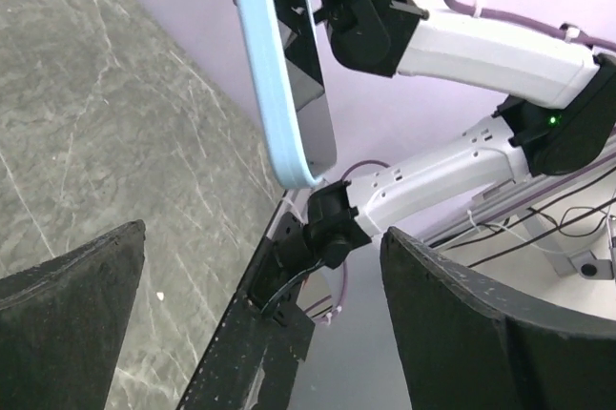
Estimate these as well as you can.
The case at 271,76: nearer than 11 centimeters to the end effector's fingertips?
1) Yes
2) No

1

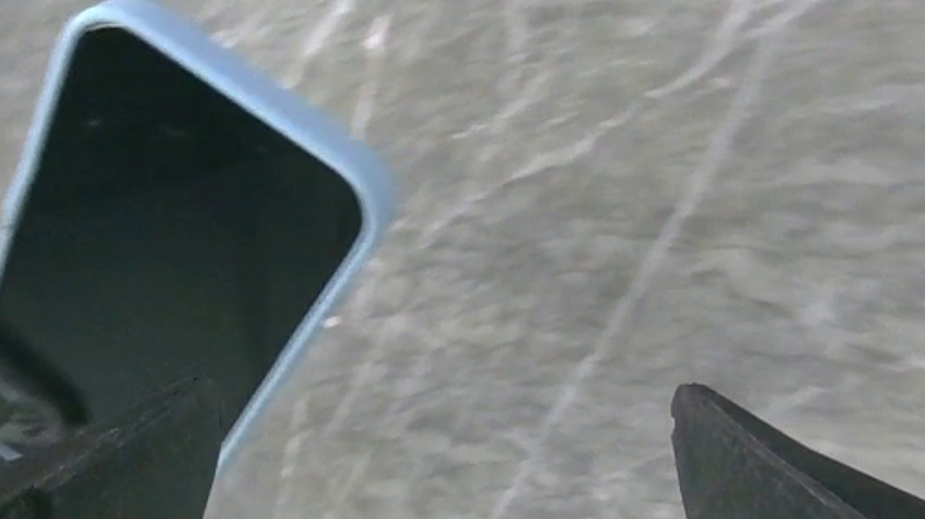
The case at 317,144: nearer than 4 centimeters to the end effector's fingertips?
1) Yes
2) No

2

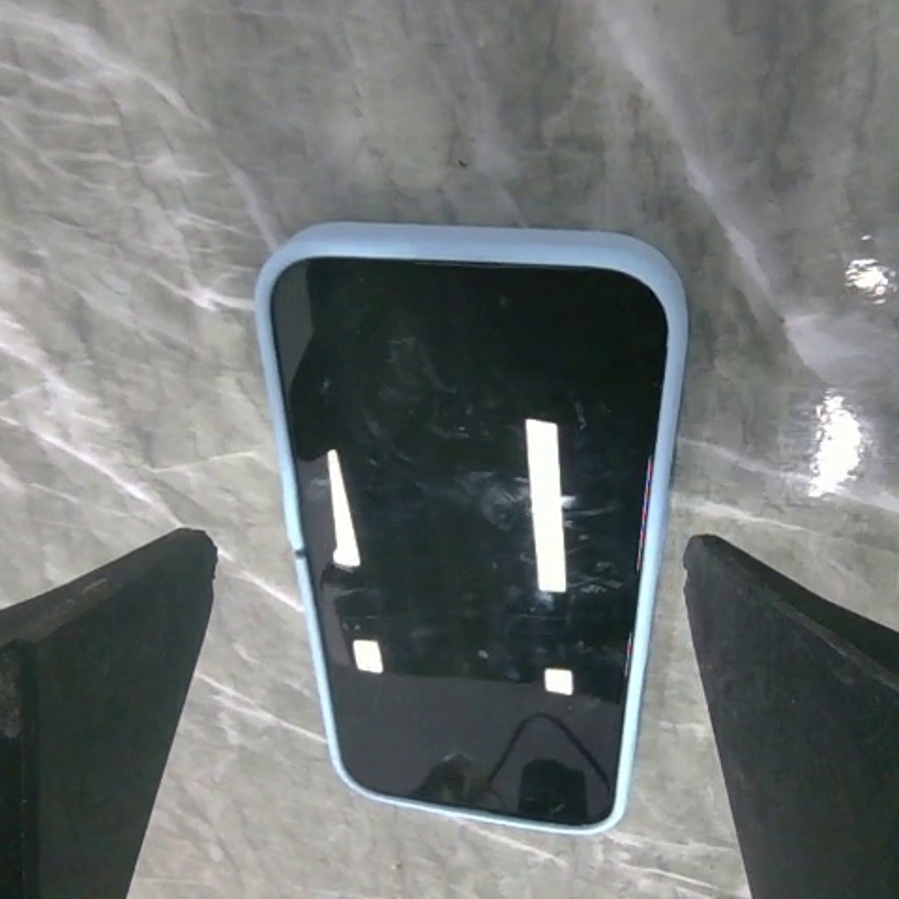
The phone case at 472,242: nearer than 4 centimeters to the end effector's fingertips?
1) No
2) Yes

1

